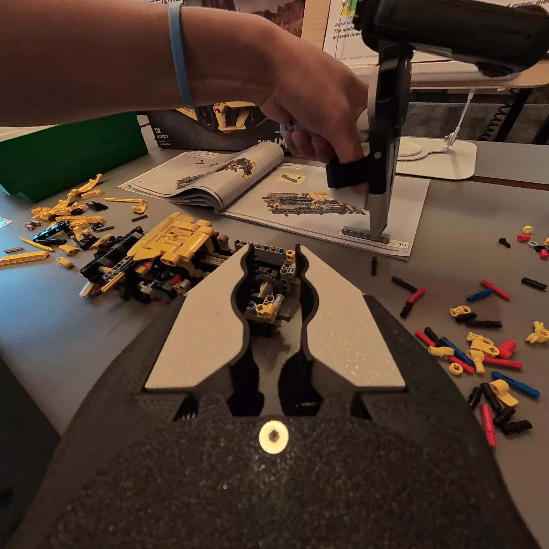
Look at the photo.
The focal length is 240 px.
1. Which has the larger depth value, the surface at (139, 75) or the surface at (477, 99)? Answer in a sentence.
In this photo, of the surface at (139, 75) and the surface at (477, 99), the more distant one is the surface at (477, 99).
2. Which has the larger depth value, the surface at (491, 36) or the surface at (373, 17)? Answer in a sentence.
In this photo, of the surface at (491, 36) and the surface at (373, 17), the more distant one is the surface at (373, 17).
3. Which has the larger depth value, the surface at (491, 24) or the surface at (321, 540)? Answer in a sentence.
In this photo, of the surface at (491, 24) and the surface at (321, 540), the more distant one is the surface at (491, 24).
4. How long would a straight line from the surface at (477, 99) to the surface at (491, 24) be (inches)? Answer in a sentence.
The 3D distance between the surface at (477, 99) and the surface at (491, 24) comes to 155.0 inches.
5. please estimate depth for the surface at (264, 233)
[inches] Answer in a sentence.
The camera depth at the surface at (264, 233) is 12.4 inches.
